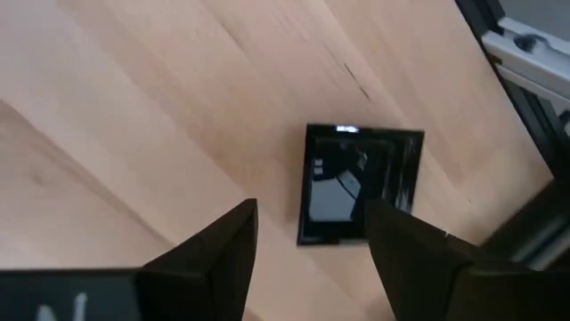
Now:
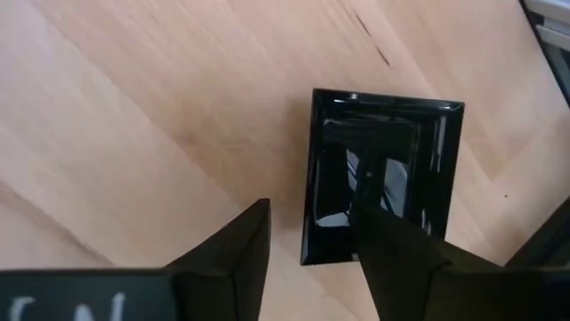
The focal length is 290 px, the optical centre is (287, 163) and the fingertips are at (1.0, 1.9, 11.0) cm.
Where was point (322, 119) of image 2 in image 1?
[315, 142]
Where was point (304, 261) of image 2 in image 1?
[300, 243]
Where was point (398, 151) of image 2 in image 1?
[377, 162]
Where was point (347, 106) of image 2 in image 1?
[334, 133]
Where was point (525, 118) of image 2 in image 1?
[485, 139]
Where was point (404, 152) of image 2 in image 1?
[382, 162]
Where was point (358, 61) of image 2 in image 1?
[345, 97]
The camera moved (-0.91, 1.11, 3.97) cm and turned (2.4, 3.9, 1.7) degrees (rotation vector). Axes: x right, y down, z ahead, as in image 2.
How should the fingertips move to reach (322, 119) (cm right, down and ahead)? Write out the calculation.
In image 1: (315, 142)
Lens distortion: small
With the camera's turn undone = (315, 142) rotated by (-2.4, -3.9, -1.7) degrees = (295, 154)
Shift in y = 154 − 119 = 35 px
Pixels from centre = 154 − 163 = -9 px
Depth = (focal length × move down − pixels from centre × move ahead) ÷ shift = (290 × 1.11 − (-9) × 3.97) ÷ 35 = (321.9 − (-35.73)) ÷ 35 = 357.63 ÷ 35 = 10.2 cm
Right of the camera = (x − centre x) × depth ÷ focal length = (322 − 287) × 10.2 ÷ 290 = 1.2 cm
Down from the camera = (y − centre y) × depth ÷ focal length = (119 − 163) × 10.2 ÷ 290 = -1.5 cm
Offset = (right, down, depth) − fingertips = (1.2, -1.5, 10.2) − (1.0, 1.9, 11.0) = (0.2, -3.4, -0.8) cm
Between the fingers? no
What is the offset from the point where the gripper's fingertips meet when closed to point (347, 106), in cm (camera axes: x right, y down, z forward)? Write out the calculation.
In image 1: (334, 133)
Lens distortion: small
With the camera's turn undone = (334, 133) rotated by (-2.4, -3.9, -1.7) degrees = (313, 144)
Shift in y = 144 − 106 = 38 px
Pixels from centre = 144 − 163 = -19 px
Depth = (focal length × move down − pixels from centre × move ahead) ÷ shift = (290 × 1.11 − (-19) × 3.97) ÷ 38 = (321.9 − (-75.43)) ÷ 38 = 397.33 ÷ 38 = 10.5 cm
Right of the camera = (x − centre x) × depth ÷ focal length = (347 − 287) × 10.5 ÷ 290 = 2.2 cm
Down from the camera = (y − centre y) × depth ÷ focal length = (106 − 163) × 10.5 ÷ 290 = -2.1 cm
Offset = (right, down, depth) − fingertips = (2.2, -2.1, 10.5) − (1.0, 1.9, 11.0) = (1.2, -4.0, -0.5) cm
Between the fingers? no
